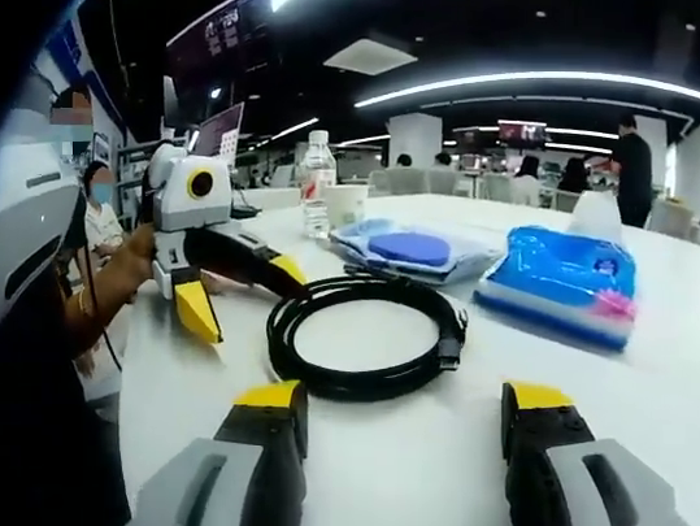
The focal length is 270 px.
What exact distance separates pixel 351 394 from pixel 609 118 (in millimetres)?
6016

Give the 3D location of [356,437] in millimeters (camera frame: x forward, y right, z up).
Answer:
(103, 0, -75)

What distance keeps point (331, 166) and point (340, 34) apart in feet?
11.716

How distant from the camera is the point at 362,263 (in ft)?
0.999

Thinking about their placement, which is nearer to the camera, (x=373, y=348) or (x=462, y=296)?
(x=373, y=348)

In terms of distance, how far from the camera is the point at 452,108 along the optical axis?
4441 millimetres

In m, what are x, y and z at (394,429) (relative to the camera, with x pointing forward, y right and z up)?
(0.105, 0.017, -0.074)

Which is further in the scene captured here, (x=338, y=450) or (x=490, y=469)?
(x=338, y=450)

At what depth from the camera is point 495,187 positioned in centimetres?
257.2

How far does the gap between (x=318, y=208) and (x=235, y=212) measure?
44.3 cm

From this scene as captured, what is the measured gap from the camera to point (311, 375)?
0.134 metres

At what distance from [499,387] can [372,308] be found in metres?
0.118

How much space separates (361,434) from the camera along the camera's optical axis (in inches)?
4.10

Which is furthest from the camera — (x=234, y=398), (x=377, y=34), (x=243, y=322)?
(x=377, y=34)

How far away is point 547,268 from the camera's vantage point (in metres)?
0.164

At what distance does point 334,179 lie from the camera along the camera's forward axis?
0.455 m

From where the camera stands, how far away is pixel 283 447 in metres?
0.075

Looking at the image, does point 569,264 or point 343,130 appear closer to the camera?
point 569,264

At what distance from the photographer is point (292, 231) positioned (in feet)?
1.765

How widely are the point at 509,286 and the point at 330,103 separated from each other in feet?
18.556

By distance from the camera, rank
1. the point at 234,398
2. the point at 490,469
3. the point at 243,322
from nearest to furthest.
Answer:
the point at 490,469 → the point at 234,398 → the point at 243,322

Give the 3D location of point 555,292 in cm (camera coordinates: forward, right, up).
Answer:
(15.2, 14.1, -2.2)

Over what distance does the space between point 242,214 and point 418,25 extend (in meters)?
3.374
